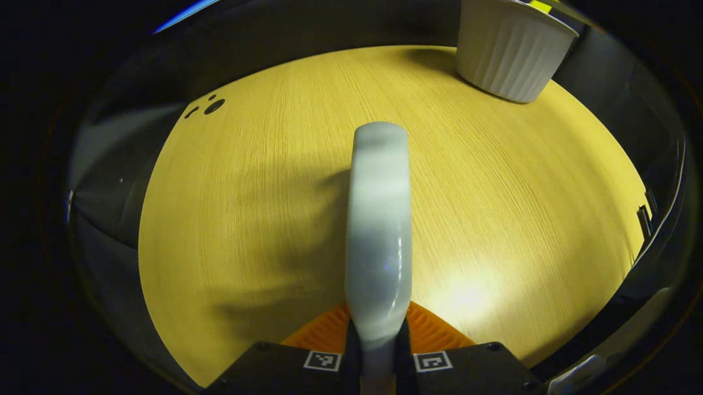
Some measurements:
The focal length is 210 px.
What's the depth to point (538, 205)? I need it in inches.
I'd say 6.2 in.
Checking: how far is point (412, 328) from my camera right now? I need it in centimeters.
Roughly 8.6 cm.
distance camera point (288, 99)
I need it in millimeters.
About 278 mm.
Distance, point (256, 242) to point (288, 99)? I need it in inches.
Best guess: 9.3 in.
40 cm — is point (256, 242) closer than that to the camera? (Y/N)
Y
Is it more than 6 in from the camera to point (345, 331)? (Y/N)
N
